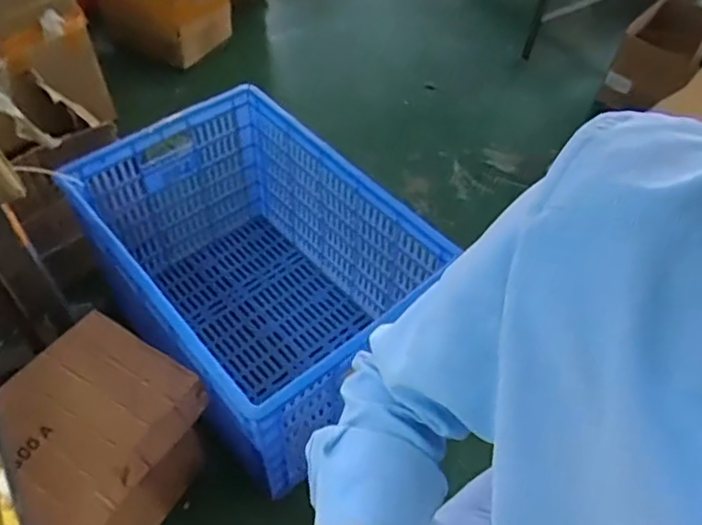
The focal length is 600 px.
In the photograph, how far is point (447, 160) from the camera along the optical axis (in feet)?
6.15

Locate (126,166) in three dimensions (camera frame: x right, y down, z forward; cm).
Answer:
(-45.0, -19.2, 119.5)

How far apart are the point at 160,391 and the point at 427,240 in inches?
21.38

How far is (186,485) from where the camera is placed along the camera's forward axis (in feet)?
3.43

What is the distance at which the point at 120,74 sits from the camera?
207.4 cm

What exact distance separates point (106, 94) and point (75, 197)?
2.236 ft

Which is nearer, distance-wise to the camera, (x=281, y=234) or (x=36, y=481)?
(x=36, y=481)

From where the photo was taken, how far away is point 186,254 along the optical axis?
4.806ft

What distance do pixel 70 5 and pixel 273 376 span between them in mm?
1009

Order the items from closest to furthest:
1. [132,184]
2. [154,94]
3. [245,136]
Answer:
[132,184] < [245,136] < [154,94]

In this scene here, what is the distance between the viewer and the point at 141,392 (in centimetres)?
101.4

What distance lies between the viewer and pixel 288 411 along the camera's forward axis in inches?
37.57

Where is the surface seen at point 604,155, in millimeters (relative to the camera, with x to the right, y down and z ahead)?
(116, -49, 272)

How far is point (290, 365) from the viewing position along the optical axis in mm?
1362

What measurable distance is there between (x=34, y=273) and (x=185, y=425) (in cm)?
36.6

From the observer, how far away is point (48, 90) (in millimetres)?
1318

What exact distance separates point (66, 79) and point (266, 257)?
67.9cm

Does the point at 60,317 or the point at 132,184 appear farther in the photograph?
the point at 132,184

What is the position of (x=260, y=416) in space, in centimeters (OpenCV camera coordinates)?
(-14.4, 24.4, 94.6)

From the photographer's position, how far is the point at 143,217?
1.32 m

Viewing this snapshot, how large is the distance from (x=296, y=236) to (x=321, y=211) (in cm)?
18.7

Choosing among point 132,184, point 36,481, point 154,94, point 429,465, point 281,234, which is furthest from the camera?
point 154,94

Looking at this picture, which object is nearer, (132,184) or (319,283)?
(132,184)
